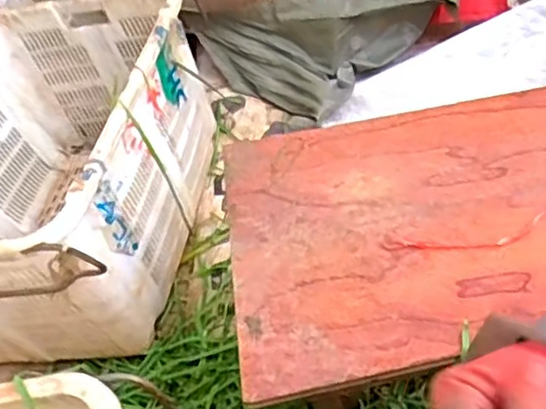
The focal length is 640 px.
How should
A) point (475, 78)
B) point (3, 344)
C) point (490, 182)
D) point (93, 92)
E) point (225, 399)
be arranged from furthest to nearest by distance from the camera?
point (93, 92) → point (475, 78) → point (3, 344) → point (225, 399) → point (490, 182)

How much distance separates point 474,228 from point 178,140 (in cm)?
72.2

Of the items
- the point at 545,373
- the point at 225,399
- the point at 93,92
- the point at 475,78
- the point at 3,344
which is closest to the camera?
the point at 545,373

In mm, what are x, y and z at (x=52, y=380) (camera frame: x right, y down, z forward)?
(-218, 178, 701)

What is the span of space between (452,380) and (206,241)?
0.98m

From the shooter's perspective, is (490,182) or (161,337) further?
(161,337)

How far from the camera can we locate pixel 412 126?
0.85 m

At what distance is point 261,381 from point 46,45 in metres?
1.16

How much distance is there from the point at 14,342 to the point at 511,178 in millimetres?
843

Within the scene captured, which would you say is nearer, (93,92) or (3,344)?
(3,344)

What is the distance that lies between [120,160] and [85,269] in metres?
0.21

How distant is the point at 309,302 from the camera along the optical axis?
2.257ft

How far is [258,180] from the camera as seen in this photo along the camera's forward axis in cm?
84.0

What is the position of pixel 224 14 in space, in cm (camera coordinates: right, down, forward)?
(-12.0, -49.2, 167.8)

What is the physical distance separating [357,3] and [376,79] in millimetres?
177

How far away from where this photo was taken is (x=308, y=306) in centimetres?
68.4

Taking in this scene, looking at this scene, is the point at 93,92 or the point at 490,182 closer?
the point at 490,182

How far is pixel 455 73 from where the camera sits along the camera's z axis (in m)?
1.40

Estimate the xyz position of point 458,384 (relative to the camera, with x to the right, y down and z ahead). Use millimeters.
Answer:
(94, 91, 320)

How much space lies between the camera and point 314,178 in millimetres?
823

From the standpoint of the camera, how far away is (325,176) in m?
0.82

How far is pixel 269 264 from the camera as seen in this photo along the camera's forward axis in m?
0.73

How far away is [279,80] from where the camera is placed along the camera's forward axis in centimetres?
153.8
